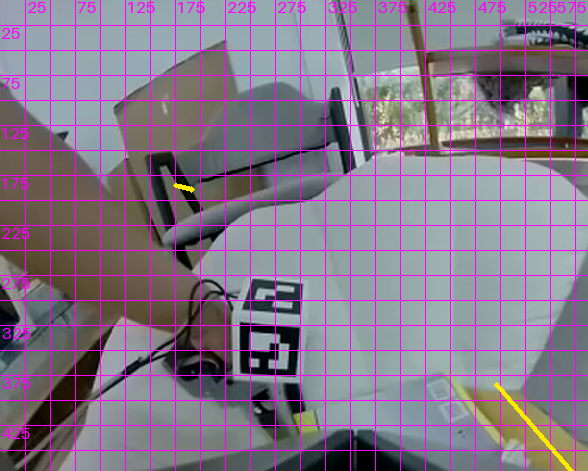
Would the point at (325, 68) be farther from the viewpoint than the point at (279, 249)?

Yes

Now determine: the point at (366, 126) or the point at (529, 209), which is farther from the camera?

point at (366, 126)

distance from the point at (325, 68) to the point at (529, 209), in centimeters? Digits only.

75.3

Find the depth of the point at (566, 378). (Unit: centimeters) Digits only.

16.8

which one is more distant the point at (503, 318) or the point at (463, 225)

point at (463, 225)

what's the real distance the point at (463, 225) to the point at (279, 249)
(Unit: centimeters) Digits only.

28.0

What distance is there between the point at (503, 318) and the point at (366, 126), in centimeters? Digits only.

96.5

